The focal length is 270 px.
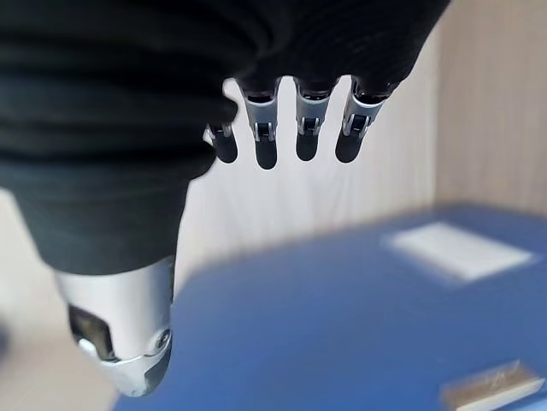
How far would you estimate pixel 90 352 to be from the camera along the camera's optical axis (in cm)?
7.0

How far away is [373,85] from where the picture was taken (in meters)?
0.095

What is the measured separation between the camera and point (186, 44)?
4.9 centimetres

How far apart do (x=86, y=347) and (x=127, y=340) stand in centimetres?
1.1

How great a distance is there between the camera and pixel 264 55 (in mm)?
68

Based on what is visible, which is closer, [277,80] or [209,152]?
[209,152]

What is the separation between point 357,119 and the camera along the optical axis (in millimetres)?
140

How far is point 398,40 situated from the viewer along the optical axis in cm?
7.1

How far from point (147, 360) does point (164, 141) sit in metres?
0.061

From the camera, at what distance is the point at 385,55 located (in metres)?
0.075

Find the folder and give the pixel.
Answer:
(359, 333)

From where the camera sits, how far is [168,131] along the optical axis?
0.179ft

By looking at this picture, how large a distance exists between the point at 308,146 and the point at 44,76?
0.149 m

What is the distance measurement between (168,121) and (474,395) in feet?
0.523

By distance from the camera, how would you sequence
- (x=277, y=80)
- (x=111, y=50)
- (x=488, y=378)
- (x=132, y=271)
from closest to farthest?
(x=111, y=50) < (x=132, y=271) < (x=277, y=80) < (x=488, y=378)

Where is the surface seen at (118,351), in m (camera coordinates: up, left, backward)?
(-0.034, 0.036, -0.070)

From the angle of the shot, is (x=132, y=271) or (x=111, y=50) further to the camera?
(x=132, y=271)

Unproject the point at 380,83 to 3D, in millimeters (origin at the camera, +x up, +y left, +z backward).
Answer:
(46, -42, -93)
